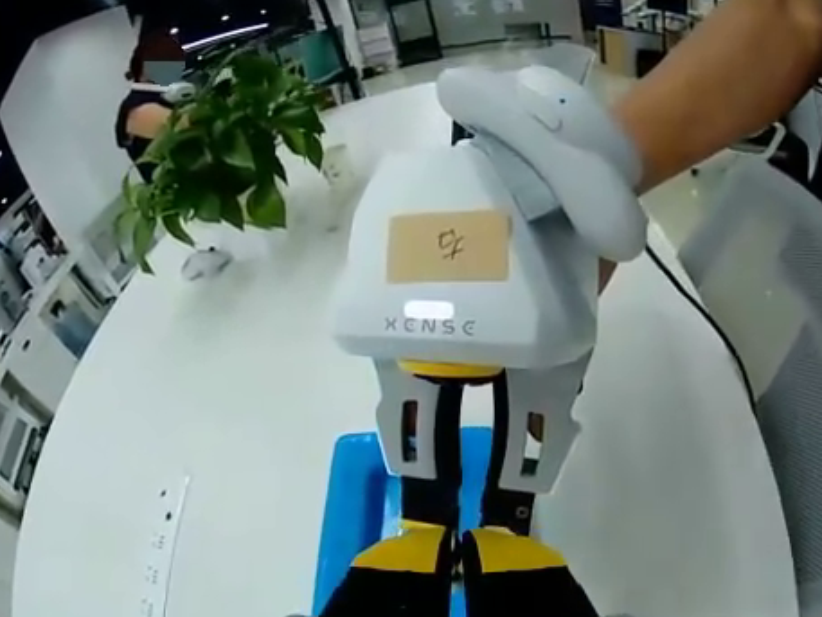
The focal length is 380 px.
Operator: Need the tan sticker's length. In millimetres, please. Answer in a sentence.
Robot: Measured along its longest side, the tan sticker is about 25 mm.
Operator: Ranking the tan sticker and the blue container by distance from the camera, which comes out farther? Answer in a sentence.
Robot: In terms of distance to the camera, between the tan sticker and the blue container the larger belongs to the blue container.
